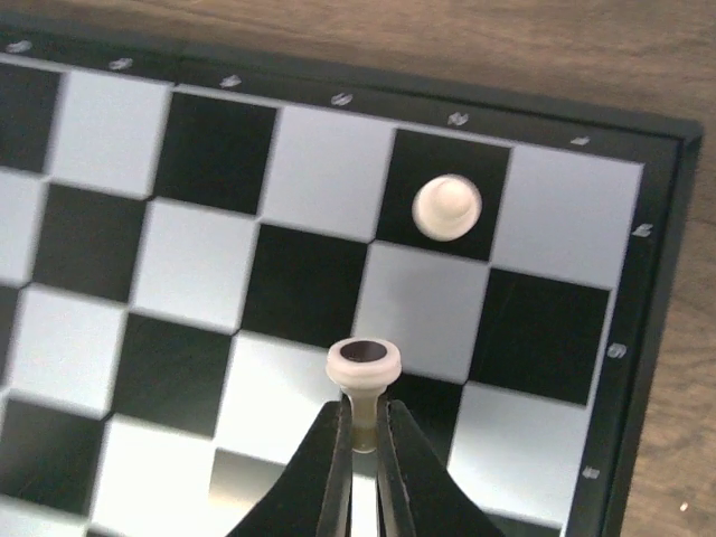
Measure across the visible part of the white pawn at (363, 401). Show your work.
Physical span: about 2.5 cm
Opposite edges: (363, 338), (363, 452)
Span in the image = 452 - 338 = 114 px
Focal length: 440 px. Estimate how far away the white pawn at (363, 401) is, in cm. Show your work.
Distance from the camera = focal length * physical span / span in the image = 440 * 2.5 / 114 = 9.6 cm
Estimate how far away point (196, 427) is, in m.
0.121
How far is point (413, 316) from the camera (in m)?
0.116
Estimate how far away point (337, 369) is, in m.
0.093
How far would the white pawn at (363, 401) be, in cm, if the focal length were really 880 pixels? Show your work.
Distance from the camera = focal length * physical span / span in the image = 880 * 2.5 / 114 = 19.3 cm
